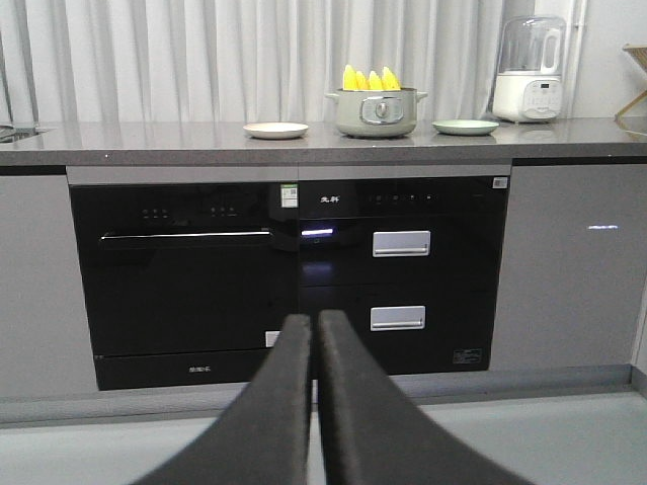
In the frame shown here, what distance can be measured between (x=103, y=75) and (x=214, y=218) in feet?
2.833

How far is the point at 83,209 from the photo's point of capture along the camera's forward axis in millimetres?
1277

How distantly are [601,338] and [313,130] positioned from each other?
3.636ft

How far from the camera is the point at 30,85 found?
176.0 centimetres

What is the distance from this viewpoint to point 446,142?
1.372 metres

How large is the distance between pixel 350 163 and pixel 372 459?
127.5 centimetres

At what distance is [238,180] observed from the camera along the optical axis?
1302 mm

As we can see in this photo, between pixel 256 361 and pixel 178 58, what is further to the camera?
pixel 178 58

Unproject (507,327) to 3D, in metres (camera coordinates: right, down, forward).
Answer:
(0.552, 0.254, 1.550)

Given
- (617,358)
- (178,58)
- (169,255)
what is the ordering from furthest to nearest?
(178,58), (617,358), (169,255)

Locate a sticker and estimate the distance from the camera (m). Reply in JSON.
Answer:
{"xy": [291, 196], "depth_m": 1.333}

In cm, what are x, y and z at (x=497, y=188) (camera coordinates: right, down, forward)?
(47.5, -14.7, 139.1)

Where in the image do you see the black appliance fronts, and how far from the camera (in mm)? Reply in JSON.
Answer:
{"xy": [405, 284], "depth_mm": 1464}

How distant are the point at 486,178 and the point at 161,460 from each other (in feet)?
3.766

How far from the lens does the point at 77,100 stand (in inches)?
70.46

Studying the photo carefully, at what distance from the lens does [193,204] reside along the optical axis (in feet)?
4.297

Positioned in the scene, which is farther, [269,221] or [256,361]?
[256,361]

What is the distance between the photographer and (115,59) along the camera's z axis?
174.2cm

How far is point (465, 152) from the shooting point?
4.369 ft
